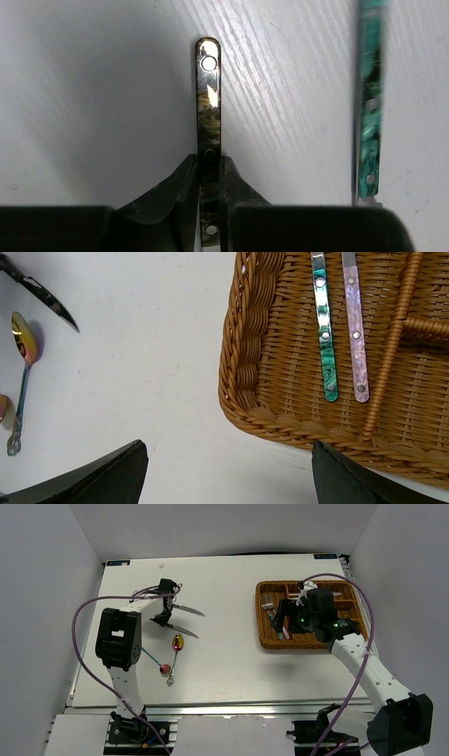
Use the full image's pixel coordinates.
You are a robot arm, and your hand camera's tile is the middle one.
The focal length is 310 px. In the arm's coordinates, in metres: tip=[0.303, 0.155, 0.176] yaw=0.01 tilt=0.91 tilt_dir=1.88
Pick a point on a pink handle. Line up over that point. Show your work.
Pink handle: pixel (355, 338)
Spot straight below the gripper: (279, 430)
Gap right in the image ≈ 0.056 m
Gap up in the image ≈ 0.078 m
Image right, in the arm's axes = (cos(yaw), sin(yaw)) = (cos(0.01), sin(0.01)) = (1.000, 0.010)
Image up, in the arm's axes = (-sin(yaw), cos(yaw)) = (-0.010, 1.000)
Move = gap right × image right + gap up × image up = 0.056 × (1.000, 0.010) + 0.078 × (-0.010, 1.000) = (0.055, 0.079) m
Target = tip + move = (0.303, 0.155) + (0.055, 0.079) = (0.358, 0.234) m
Length of the move = √(0.055² + 0.079²) = 0.096 m
Lined up to begin with (within 0.02 m)? 0.096 ≥ 0.02, so no
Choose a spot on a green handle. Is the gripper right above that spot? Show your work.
Green handle: pixel (326, 338)
Spot straight below the gripper: (279, 430)
Gap right in the image ≈ 0.031 m
Gap up in the image ≈ 0.080 m
Image right, in the arm's axes = (cos(yaw), sin(yaw)) = (cos(0.01), sin(0.01)) = (1.000, 0.010)
Image up, in the arm's axes = (-sin(yaw), cos(yaw)) = (-0.010, 1.000)
Move = gap right × image right + gap up × image up = 0.031 × (1.000, 0.010) + 0.080 × (-0.010, 1.000) = (0.030, 0.080) m
Target = tip + move = (0.303, 0.155) + (0.030, 0.080) = (0.333, 0.235) m
Length of the move = √(0.030² + 0.080²) = 0.085 m
Lined up (within 0.02 m)? 0.085 ≥ 0.02, so no
